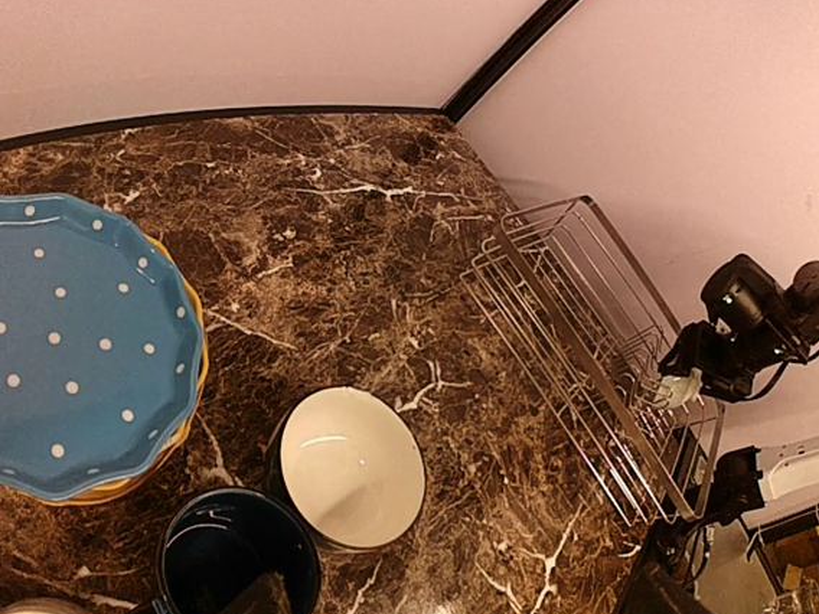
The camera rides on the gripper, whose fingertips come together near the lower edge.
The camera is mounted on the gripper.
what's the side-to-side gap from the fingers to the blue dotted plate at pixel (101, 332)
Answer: Left 21.2 cm.
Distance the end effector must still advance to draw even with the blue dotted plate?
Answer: 16.3 cm.
